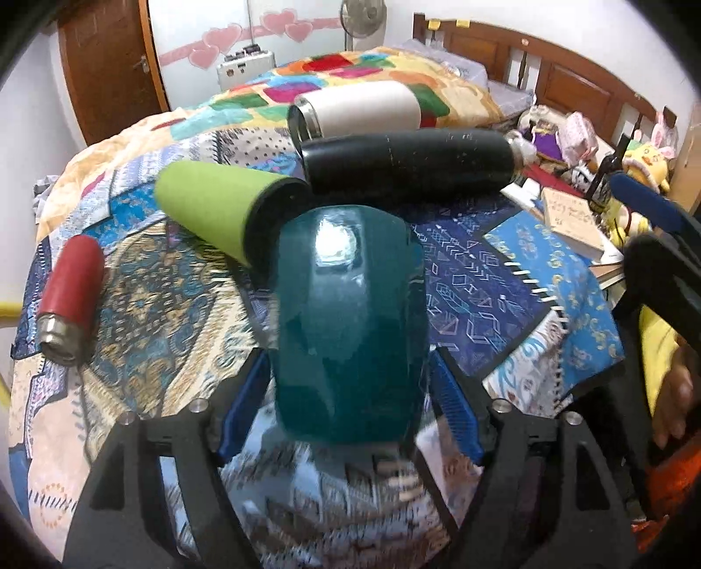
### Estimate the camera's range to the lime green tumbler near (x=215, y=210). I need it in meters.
roughly 0.15 meters

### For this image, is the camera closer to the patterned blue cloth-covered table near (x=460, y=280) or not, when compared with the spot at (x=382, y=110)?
yes

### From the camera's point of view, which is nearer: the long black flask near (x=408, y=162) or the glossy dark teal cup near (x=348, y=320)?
the glossy dark teal cup

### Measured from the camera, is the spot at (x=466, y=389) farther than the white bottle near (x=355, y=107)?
no

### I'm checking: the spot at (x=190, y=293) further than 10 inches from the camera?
no

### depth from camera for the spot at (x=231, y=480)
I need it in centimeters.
roughly 9 centimeters

